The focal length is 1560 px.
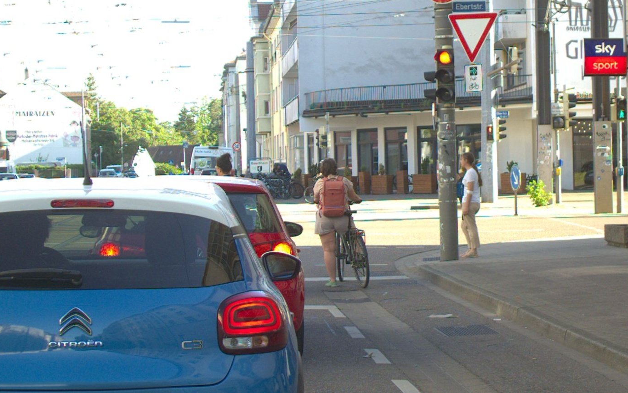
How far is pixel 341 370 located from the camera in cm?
1200

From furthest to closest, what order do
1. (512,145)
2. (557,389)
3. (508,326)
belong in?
1. (512,145)
2. (508,326)
3. (557,389)

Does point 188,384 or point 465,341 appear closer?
point 188,384

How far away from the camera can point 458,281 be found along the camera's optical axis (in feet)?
64.3

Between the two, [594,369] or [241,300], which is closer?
[241,300]

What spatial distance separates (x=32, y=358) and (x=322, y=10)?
69.1 m

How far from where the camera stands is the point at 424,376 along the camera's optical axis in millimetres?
11796

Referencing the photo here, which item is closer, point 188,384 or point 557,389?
point 188,384

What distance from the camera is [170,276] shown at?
578cm

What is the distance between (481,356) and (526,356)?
360mm

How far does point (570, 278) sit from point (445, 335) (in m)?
4.57

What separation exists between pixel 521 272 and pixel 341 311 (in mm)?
3548

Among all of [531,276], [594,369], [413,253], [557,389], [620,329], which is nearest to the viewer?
[557,389]

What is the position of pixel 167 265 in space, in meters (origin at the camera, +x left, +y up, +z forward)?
(0.53, -0.25, 5.64)

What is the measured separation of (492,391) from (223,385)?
5490mm

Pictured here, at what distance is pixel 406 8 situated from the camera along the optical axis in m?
74.1

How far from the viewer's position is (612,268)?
1963cm

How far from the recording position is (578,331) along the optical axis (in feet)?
43.0

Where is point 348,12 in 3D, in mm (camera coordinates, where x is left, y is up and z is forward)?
(-1637, 8623, 73833)

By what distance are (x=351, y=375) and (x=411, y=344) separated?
8.03 ft

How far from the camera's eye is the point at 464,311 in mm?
16624

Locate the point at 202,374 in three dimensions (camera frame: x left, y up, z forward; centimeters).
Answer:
(40, -64, 563)

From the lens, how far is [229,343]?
18.7 ft
